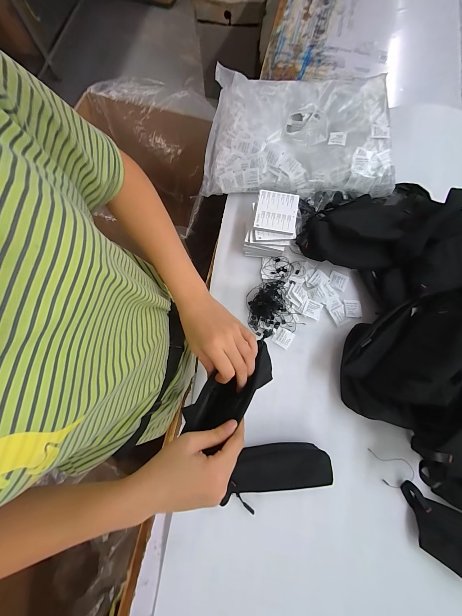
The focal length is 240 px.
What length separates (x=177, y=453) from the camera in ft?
0.851

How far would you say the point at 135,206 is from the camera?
1.081 ft

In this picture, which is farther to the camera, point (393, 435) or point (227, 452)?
point (393, 435)

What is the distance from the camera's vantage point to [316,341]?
1.785ft

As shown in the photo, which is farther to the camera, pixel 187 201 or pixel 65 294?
pixel 187 201

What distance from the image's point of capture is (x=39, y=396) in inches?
6.95

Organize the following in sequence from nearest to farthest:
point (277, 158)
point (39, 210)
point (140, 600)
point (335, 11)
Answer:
point (39, 210), point (140, 600), point (277, 158), point (335, 11)

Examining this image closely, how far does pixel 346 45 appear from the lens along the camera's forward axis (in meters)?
0.833

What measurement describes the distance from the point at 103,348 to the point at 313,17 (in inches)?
51.98

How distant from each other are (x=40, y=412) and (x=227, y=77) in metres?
0.883

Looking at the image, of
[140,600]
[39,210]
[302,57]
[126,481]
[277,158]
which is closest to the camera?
[39,210]

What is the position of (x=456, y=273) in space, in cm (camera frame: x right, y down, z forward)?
(47.4, -7.3, 51.4)

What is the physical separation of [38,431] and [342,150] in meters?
0.749

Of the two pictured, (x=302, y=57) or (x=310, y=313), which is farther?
(x=302, y=57)

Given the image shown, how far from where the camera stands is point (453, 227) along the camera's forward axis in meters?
0.512

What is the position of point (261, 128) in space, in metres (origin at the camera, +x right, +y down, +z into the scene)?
(0.075, -0.436, 0.594)

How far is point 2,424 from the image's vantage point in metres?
0.158

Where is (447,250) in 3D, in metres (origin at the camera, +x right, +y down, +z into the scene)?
(0.453, -0.120, 0.511)

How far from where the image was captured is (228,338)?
309 mm

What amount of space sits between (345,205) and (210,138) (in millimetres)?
406

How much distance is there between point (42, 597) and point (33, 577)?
83 millimetres

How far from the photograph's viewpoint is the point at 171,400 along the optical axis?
0.391 metres

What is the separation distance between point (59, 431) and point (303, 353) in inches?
18.03
